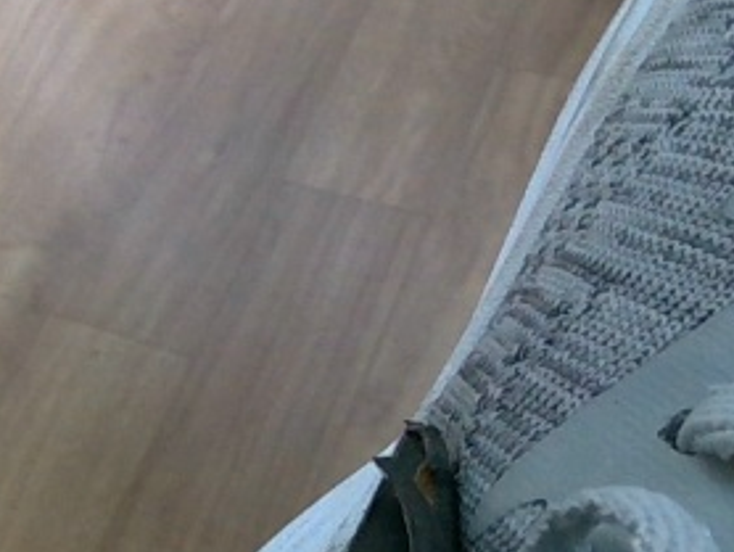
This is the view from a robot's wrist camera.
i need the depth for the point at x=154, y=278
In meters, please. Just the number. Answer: 0.663
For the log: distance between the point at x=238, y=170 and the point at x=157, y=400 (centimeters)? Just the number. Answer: 16.4
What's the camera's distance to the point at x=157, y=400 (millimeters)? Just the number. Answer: 623
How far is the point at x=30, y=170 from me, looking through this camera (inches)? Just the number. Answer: 28.4
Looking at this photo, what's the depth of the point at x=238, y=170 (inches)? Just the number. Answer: 27.3
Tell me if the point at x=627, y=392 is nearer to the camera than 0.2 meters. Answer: yes
